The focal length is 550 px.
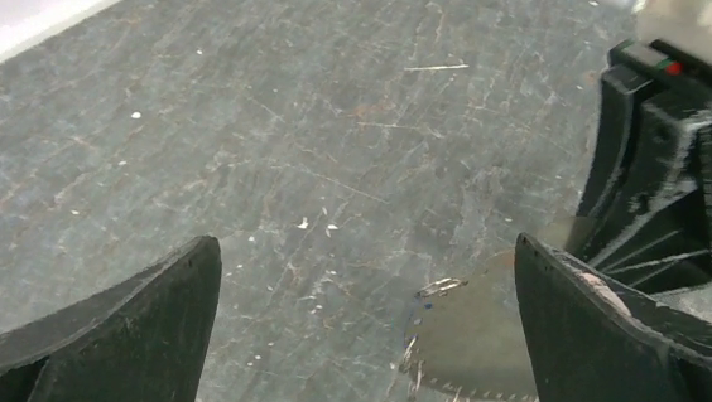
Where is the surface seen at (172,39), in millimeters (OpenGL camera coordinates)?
(-196, 173, -580)

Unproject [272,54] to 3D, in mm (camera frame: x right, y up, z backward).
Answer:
(-89, 155, -575)

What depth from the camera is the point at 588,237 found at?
23.8 centimetres

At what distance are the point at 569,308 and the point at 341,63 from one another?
500 millimetres

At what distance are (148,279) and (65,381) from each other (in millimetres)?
40

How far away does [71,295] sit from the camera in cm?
44.2

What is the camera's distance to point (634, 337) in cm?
8.1

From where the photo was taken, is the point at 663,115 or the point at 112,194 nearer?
the point at 663,115

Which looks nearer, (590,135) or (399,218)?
(399,218)

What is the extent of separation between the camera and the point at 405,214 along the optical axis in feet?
1.604

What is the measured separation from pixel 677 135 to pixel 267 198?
0.360 meters

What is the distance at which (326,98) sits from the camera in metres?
0.549

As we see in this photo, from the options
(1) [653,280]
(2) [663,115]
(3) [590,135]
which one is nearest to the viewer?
(2) [663,115]

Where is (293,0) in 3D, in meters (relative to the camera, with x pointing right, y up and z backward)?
(-0.071, 0.230, -0.618)

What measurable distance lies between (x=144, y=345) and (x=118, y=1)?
60.5 cm

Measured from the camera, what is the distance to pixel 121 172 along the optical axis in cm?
49.8

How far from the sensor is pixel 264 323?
43.7cm

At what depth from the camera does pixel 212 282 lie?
142 millimetres

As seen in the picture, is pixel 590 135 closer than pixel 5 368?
No

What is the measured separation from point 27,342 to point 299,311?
365mm

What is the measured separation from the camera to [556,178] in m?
0.514

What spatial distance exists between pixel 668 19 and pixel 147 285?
198 millimetres

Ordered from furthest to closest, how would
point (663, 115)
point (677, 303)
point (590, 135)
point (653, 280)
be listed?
point (590, 135) > point (677, 303) > point (653, 280) > point (663, 115)
